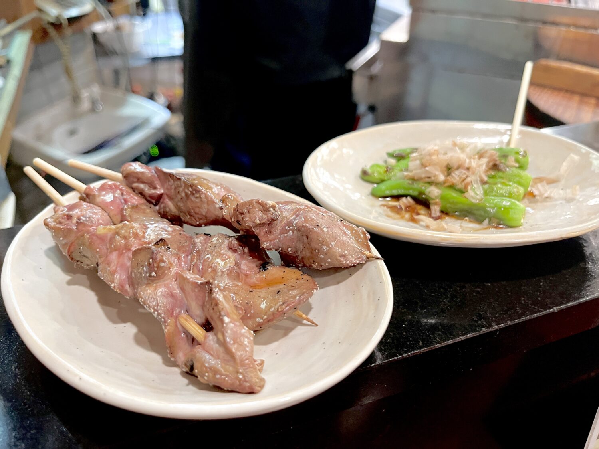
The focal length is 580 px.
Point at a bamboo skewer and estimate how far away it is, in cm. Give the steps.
Location: (119, 179)
Opposite edges: (36, 158), (314, 321)
Apparent size = √((314 - 36)² + (321 - 158)²) = 322 px
Physical size ≈ 15.8 cm
Depth = focal length × physical size / apparent size = 580 × 15.8 / 322 = 28.5 cm
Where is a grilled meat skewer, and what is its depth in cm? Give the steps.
Location: (272, 219)
Opposite edges: (69, 161), (378, 257)
Apparent size = √((378 - 69)² + (257 - 161)²) = 324 px
Physical size ≈ 13.5 cm
Depth = focal length × physical size / apparent size = 580 × 13.5 / 324 = 24.2 cm
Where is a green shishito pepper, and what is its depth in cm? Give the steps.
Location: (457, 202)
Opposite edges: (375, 185), (523, 216)
Apparent size = √((523 - 375)² + (216 - 185)²) = 151 px
Physical size ≈ 8.0 cm
Depth = focal length × physical size / apparent size = 580 × 8.0 / 151 = 30.7 cm
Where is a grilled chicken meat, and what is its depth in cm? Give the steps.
Location: (208, 260)
Opposite edges: (84, 197), (301, 303)
Apparent size = √((301 - 84)² + (303 - 197)²) = 242 px
Physical size ≈ 9.9 cm
Depth = focal length × physical size / apparent size = 580 × 9.9 / 242 = 23.7 cm
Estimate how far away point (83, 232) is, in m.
0.246
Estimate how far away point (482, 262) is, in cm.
28.7
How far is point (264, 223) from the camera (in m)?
0.241
